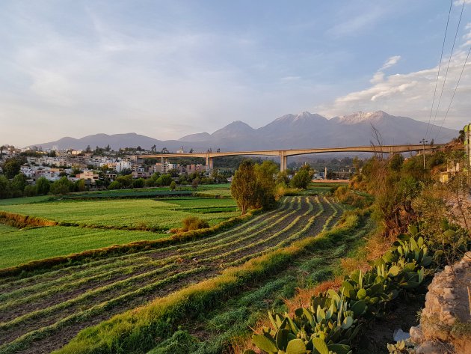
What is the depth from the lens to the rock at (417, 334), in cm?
505.9
